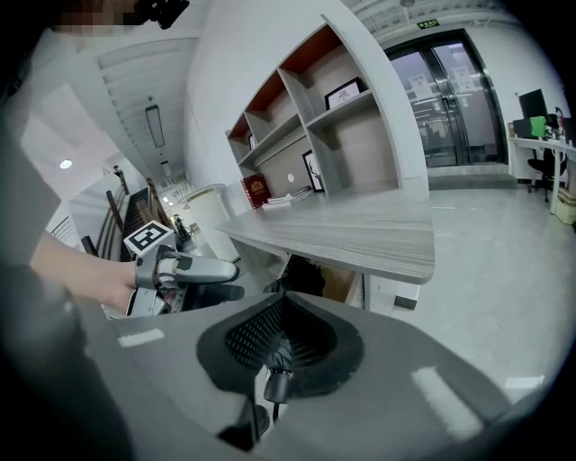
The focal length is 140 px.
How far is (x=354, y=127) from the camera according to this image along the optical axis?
415 millimetres

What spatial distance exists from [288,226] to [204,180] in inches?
109.37

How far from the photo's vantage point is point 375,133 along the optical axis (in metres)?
0.38

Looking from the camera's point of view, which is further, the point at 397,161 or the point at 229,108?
the point at 229,108

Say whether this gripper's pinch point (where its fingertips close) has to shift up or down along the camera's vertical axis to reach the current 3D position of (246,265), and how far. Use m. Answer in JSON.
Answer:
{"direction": "down", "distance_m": 0.224}

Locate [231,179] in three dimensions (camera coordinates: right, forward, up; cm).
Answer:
(-60.5, 142.9, 53.6)

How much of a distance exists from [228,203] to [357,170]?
1.84 metres

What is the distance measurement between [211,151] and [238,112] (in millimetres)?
935

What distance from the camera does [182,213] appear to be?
4704 millimetres

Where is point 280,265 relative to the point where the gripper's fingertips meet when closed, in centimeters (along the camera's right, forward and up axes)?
(-3.1, 88.8, -23.3)

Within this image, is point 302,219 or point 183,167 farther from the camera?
point 183,167

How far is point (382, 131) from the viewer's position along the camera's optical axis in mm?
355

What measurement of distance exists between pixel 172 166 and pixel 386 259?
5.74m

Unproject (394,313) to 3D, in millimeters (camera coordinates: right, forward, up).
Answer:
(640, 587, -509)

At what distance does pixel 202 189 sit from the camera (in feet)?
3.49

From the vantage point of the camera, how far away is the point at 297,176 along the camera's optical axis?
0.75 meters

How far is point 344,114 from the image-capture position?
1.244ft

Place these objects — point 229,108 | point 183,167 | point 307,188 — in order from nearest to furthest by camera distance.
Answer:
point 307,188, point 229,108, point 183,167

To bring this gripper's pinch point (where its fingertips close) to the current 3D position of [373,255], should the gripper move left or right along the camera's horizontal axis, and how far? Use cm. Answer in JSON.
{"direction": "right", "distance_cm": 11.7}

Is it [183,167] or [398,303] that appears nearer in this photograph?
[398,303]

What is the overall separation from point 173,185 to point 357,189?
6.18 m

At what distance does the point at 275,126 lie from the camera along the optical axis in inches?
26.19

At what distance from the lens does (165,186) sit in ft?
13.50

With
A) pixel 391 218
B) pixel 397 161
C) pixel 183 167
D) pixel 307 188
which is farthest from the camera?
pixel 183 167

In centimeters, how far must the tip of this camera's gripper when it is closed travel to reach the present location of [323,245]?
13.4

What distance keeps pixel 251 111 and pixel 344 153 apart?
0.56m

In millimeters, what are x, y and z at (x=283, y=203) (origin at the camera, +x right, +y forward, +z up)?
(-7, 656, 113)
